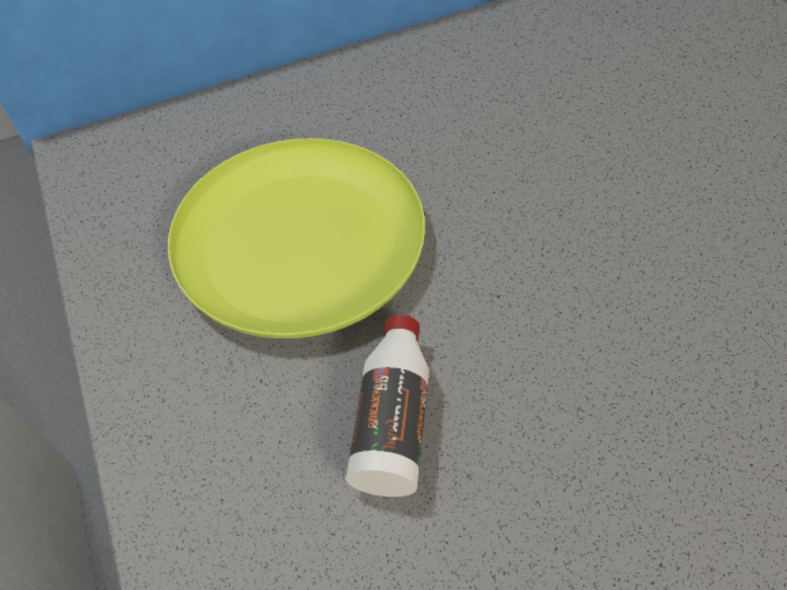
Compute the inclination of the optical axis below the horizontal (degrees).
54
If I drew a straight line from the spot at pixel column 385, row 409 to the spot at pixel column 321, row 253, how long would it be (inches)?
8.3
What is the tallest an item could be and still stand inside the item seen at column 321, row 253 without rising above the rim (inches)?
1.0
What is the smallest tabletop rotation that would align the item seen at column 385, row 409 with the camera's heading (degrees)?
8
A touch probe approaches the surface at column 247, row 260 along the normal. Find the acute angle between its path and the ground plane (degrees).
90
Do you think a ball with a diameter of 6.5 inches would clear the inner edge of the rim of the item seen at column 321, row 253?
Yes.
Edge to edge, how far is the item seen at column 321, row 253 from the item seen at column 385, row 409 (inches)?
0.7
